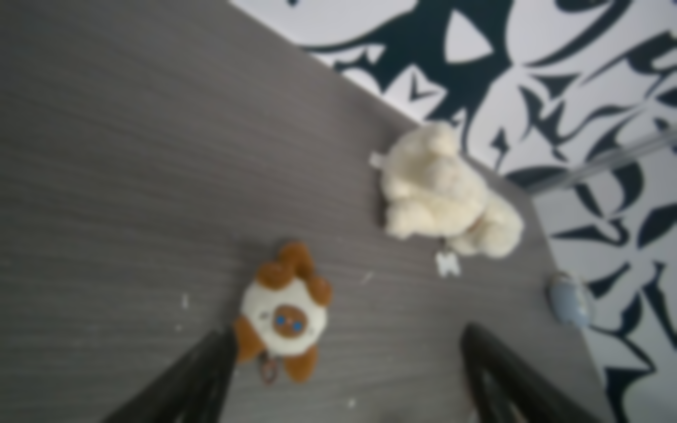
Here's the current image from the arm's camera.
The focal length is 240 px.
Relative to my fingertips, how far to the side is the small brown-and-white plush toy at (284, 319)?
That's 0.049 meters left.
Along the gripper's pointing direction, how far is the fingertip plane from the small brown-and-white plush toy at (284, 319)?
Looks like 0.067 meters.
